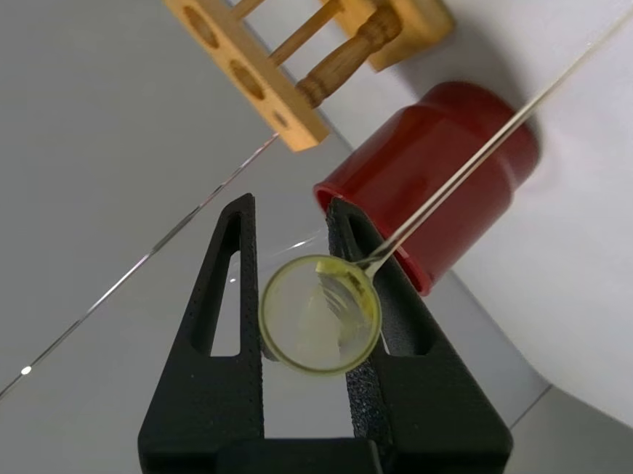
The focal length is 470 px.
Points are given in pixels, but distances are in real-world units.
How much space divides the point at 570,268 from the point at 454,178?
13.9 cm

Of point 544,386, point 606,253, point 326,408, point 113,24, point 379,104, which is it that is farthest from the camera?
point 544,386

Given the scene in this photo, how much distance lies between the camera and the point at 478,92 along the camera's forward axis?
24.2cm

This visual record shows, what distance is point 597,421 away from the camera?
58.9 centimetres

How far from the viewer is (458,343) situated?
1.694ft

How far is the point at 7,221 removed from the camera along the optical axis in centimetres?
35.4

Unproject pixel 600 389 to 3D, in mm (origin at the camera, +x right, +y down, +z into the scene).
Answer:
(245, 133, 444)

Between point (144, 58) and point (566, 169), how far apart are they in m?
0.32

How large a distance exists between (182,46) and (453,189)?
10.77 inches

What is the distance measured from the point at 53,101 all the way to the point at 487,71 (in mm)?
320

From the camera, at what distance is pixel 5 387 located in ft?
1.21

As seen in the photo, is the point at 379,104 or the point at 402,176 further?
the point at 379,104

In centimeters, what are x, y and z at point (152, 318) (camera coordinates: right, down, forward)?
(-14.6, 7.3, 40.3)

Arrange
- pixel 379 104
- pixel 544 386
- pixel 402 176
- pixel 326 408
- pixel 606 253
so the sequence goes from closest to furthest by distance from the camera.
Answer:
pixel 402 176 → pixel 606 253 → pixel 379 104 → pixel 326 408 → pixel 544 386

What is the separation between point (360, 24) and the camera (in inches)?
9.85

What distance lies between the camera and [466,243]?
0.25 metres

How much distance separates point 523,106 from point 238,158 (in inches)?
9.66

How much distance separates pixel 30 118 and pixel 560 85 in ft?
1.19

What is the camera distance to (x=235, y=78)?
0.713 feet

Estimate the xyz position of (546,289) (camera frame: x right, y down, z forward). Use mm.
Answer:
(168, 39, 372)

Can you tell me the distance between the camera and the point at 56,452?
38.9cm

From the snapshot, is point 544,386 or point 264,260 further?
point 544,386

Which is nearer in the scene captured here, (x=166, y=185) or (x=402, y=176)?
(x=402, y=176)
